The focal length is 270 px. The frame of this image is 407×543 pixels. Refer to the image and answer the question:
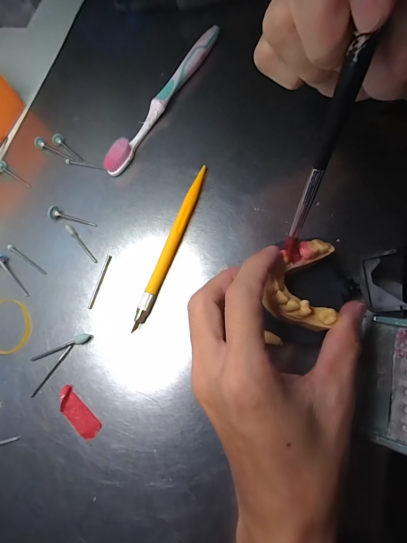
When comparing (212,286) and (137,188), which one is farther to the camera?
(137,188)

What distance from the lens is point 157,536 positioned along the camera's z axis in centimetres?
16.2

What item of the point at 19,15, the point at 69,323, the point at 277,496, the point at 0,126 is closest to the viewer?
the point at 277,496

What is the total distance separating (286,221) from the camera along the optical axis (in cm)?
21.1

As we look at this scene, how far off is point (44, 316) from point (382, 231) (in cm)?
26.6

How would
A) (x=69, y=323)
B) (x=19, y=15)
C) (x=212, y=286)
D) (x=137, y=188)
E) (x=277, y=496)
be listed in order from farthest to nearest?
(x=19, y=15) > (x=137, y=188) > (x=69, y=323) > (x=212, y=286) > (x=277, y=496)

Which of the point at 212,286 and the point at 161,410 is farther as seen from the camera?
the point at 161,410

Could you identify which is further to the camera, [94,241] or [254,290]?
[94,241]

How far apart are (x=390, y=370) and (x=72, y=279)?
23.2 centimetres

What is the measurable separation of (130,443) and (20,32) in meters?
0.46

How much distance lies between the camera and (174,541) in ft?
0.53

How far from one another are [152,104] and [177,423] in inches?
10.25

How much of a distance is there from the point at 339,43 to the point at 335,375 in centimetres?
13.8

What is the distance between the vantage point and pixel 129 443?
0.576ft

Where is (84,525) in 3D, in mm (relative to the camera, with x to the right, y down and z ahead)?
(-73, 155, 165)

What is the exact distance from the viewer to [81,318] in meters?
0.20

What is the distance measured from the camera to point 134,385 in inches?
7.32

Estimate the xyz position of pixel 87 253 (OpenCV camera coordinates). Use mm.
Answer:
(-94, -15, 219)

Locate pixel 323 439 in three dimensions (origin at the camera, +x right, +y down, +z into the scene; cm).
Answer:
(5.2, 7.3, 11.6)

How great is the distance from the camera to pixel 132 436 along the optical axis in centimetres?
17.7

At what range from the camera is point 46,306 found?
0.21 m

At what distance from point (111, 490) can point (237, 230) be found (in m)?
0.20

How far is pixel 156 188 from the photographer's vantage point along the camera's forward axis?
0.23 m
